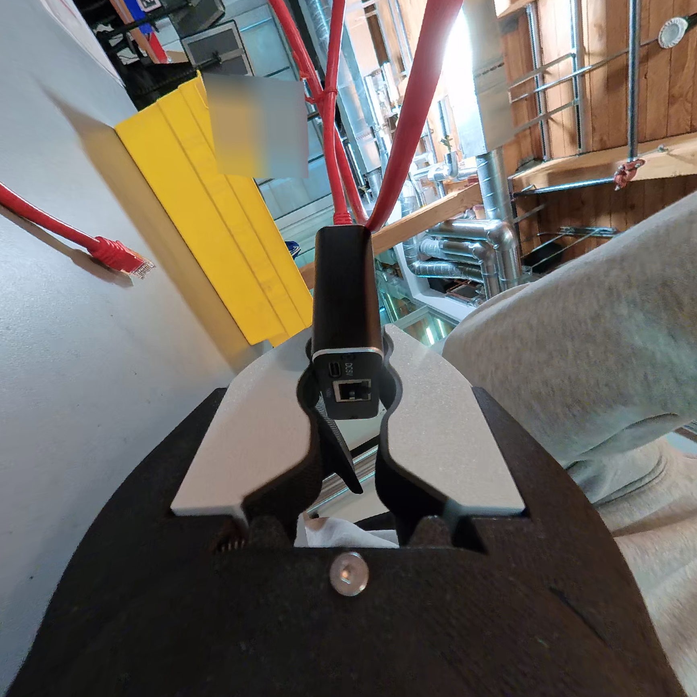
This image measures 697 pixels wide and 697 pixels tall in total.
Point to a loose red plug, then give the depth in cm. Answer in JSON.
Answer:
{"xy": [124, 255], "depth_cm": 17.3}

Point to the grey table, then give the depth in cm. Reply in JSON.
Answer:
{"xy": [51, 384], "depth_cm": 10.3}

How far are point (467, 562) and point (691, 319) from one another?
16.7cm

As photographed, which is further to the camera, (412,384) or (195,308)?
(195,308)

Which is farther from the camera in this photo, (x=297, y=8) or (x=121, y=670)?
(x=297, y=8)

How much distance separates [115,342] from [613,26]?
133.20 inches

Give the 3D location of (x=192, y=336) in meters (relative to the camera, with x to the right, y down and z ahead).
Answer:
(-0.117, -0.009, 0.247)

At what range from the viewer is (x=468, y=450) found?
73 mm

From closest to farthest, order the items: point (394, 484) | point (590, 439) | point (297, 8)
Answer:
1. point (394, 484)
2. point (590, 439)
3. point (297, 8)

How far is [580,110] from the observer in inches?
96.51

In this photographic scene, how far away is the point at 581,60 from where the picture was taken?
7.616ft

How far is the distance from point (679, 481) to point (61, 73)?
64.9 cm

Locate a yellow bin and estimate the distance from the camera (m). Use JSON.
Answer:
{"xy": [218, 225], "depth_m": 0.377}

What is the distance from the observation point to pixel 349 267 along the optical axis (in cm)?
11.1

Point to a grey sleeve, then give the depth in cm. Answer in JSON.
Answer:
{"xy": [595, 321], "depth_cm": 16.8}

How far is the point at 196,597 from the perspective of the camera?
47 millimetres

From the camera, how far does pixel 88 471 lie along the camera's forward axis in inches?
3.93

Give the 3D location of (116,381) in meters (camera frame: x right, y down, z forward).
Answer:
(-0.094, 0.013, 0.134)

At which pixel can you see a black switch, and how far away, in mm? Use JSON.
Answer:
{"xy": [344, 300], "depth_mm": 104}

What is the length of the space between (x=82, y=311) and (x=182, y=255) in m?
0.227

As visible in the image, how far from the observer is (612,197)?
2.599 meters

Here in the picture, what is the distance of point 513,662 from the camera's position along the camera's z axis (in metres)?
0.040
